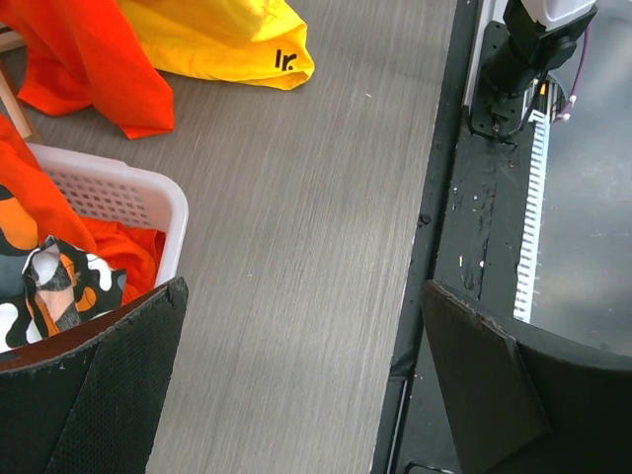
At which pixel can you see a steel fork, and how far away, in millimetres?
Not in the image.
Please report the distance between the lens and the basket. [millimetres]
Roughly 355 millimetres.
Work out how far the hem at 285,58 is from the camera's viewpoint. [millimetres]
Roughly 492 millimetres.
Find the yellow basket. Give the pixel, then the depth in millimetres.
No yellow basket visible.
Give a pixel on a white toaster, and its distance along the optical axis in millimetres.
Not in the image.
